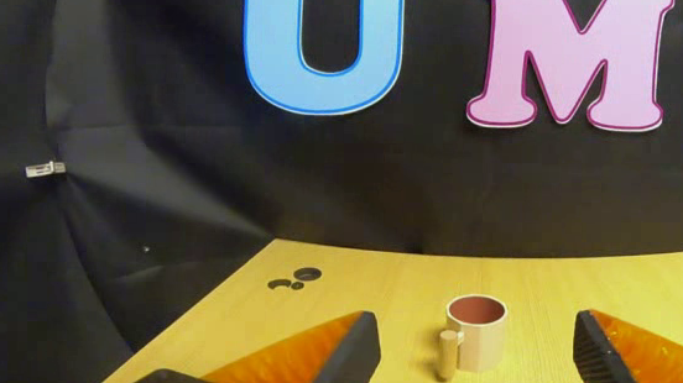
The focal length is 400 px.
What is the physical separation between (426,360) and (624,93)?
1.846 ft

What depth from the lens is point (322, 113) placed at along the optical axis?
67.3cm

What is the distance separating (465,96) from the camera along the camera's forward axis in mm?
595

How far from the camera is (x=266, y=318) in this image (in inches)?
24.14

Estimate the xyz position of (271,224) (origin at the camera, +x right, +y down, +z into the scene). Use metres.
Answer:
(-0.154, 0.081, 0.848)

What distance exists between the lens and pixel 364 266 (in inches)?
30.14

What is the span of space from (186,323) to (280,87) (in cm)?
47.6

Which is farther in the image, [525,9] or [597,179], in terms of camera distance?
[597,179]

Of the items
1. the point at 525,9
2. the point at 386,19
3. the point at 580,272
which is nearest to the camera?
the point at 525,9

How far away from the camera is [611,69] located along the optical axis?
48.8 cm

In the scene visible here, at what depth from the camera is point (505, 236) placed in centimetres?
69.7

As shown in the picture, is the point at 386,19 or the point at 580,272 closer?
the point at 386,19

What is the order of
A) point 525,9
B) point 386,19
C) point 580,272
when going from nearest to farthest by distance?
1. point 525,9
2. point 386,19
3. point 580,272

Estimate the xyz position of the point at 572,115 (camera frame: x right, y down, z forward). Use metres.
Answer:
(0.368, -0.137, 0.547)

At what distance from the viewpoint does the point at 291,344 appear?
134 millimetres

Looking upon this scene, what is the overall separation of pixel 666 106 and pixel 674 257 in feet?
1.242

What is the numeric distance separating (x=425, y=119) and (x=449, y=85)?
76 millimetres

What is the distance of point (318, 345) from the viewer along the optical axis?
0.133m

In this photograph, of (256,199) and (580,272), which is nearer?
(580,272)

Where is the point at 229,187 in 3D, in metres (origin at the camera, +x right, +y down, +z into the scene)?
(-0.239, -0.004, 0.818)

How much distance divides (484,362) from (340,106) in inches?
19.52

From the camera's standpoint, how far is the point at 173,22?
2.254 feet

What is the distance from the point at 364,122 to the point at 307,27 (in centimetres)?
20.9
